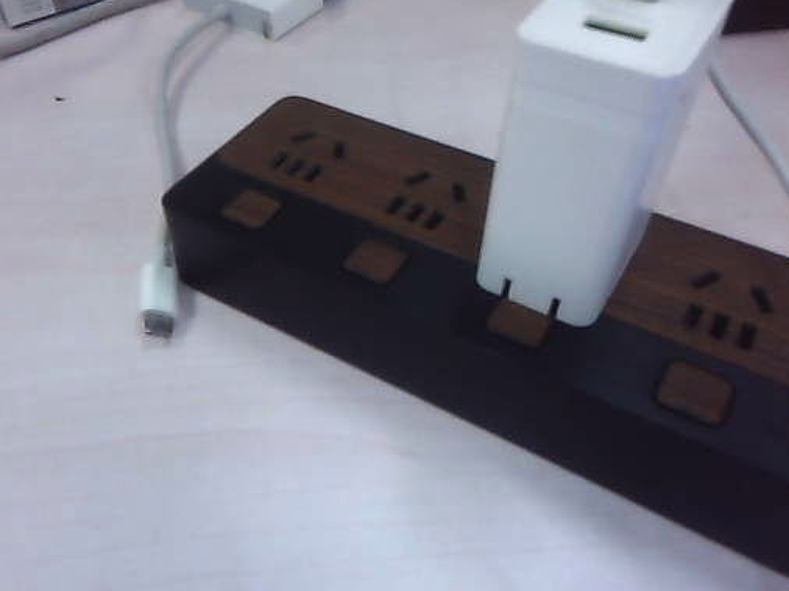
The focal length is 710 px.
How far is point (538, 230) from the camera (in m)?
0.162
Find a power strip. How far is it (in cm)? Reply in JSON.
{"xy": [331, 222], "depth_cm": 20.3}
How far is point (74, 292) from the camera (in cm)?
23.2
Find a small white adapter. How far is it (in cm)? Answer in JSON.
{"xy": [612, 64], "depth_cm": 12.9}
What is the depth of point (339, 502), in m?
0.180
